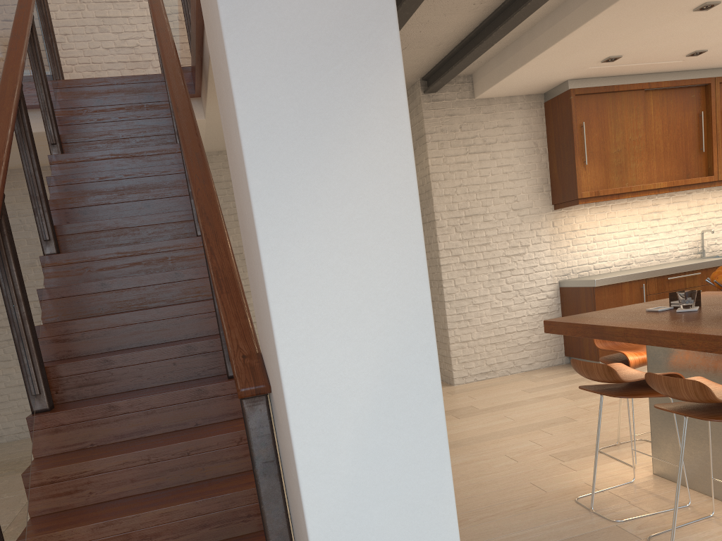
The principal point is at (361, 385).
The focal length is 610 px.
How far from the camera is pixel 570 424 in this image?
15.0ft

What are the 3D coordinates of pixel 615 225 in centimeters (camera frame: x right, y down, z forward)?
(276, -173, 668)

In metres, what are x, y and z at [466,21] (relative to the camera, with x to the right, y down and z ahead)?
(0.79, -2.73, 4.61)

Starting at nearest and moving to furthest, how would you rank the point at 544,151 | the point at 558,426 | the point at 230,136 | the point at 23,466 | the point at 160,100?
the point at 230,136 < the point at 23,466 < the point at 558,426 < the point at 160,100 < the point at 544,151

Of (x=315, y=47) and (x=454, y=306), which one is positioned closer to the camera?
(x=315, y=47)

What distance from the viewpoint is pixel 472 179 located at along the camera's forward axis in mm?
6177

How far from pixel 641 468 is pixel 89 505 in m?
2.93

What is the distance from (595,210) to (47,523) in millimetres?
6093

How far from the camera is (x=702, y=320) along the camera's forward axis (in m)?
2.73

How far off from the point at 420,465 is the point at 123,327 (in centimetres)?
211

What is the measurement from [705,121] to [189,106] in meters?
5.55

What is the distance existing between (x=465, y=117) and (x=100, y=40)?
12.9 feet

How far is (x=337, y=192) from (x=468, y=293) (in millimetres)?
4915

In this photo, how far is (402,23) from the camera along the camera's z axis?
4.10 m

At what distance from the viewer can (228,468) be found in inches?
108

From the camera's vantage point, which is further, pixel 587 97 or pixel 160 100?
pixel 587 97

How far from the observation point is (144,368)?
3056 mm

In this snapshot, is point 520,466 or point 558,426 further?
point 558,426

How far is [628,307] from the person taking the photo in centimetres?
352

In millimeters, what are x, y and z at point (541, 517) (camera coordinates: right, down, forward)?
(914, 670, 3107)

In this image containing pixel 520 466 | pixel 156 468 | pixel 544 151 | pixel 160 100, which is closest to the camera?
pixel 156 468

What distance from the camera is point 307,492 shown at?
5.56 ft

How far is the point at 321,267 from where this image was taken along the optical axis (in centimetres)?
161
